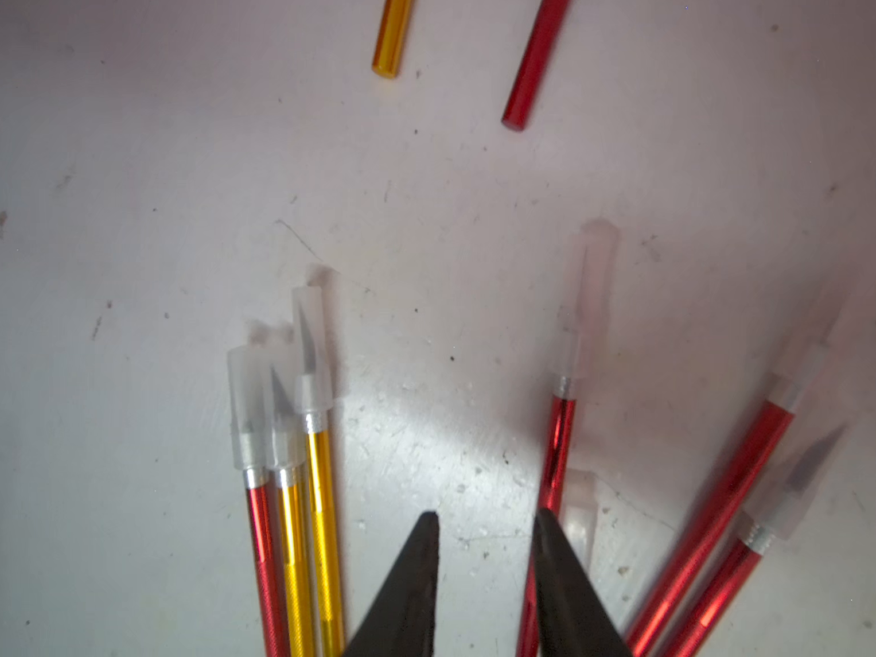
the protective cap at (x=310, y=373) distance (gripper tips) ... 8cm
